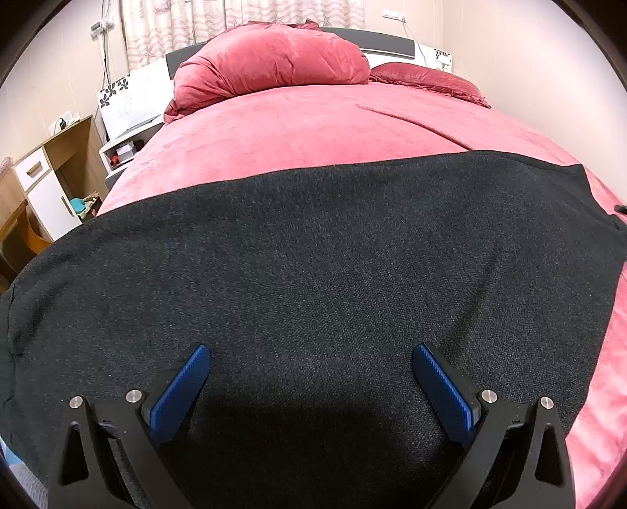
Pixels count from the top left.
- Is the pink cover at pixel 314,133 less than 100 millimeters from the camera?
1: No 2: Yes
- 1
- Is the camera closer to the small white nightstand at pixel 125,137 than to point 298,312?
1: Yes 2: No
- 2
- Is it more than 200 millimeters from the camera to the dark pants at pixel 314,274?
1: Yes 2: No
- 2
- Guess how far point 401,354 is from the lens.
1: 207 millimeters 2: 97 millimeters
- 2
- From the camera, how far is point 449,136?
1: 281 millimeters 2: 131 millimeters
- 1
